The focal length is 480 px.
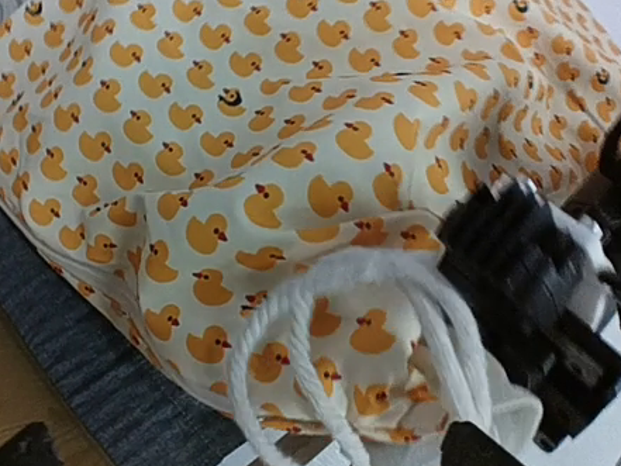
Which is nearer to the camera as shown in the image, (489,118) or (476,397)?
(476,397)

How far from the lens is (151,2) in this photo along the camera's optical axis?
0.222 metres

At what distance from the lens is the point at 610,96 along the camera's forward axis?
27.1 cm

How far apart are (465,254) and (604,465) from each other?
0.431m

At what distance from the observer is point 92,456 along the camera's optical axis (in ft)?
0.712

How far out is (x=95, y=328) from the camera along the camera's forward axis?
0.253 meters

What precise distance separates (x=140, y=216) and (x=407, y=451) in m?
0.142

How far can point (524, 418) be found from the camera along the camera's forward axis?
0.483 ft

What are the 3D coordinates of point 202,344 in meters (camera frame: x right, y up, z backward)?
(-0.041, -0.043, -0.178)

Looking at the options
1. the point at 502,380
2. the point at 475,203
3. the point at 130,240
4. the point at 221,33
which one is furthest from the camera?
the point at 221,33

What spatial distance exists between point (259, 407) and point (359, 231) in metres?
0.075

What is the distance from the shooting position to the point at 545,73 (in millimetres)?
279

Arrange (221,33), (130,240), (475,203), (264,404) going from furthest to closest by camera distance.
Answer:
(221,33) → (130,240) → (264,404) → (475,203)

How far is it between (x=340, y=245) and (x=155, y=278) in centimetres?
7.3

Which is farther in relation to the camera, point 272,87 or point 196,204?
point 272,87

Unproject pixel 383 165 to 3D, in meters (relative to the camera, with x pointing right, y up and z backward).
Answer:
(0.028, 0.026, -0.181)

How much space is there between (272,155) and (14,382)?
168 millimetres

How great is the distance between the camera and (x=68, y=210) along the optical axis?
0.698 feet

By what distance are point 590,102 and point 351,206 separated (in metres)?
0.216

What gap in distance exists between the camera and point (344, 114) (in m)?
0.187

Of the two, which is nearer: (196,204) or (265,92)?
(196,204)

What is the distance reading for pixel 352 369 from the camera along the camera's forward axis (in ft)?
0.525

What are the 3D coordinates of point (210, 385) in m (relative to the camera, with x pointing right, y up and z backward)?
(-0.038, -0.060, -0.178)
